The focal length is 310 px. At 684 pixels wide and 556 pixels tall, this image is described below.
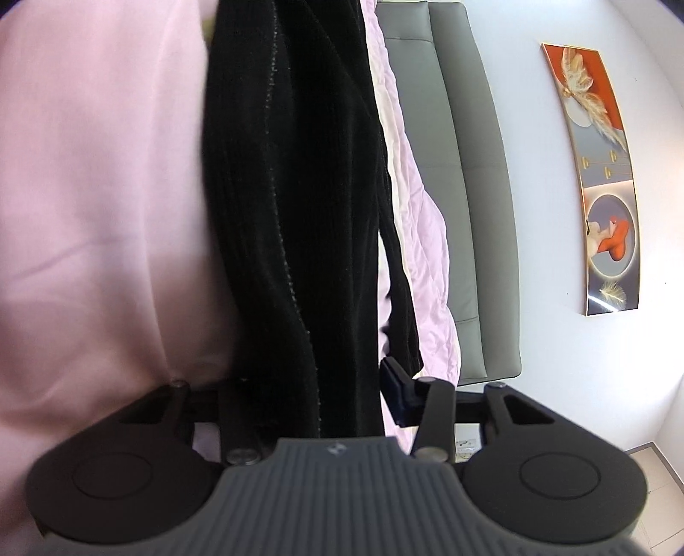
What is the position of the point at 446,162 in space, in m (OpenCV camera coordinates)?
(0.490, -0.542, 1.260)

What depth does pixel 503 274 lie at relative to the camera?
1.338 metres

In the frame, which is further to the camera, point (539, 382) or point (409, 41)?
point (539, 382)

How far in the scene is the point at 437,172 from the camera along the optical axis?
1260 millimetres

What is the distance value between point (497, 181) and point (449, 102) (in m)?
0.442

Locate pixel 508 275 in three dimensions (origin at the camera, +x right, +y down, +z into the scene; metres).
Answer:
(0.821, -0.044, 1.339)

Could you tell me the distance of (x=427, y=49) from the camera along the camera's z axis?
1.181 m

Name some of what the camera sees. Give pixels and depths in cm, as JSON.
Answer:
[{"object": "grey padded headboard", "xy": [471, 171], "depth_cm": 128.2}]

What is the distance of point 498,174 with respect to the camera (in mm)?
1273

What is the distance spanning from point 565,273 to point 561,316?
23.5 cm

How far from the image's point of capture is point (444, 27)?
3.841 ft

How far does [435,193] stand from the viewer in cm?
127.1

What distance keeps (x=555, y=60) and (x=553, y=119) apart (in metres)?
0.395

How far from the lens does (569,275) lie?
1321mm

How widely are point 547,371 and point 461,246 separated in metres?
0.916

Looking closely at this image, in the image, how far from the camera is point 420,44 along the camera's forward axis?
1172 mm
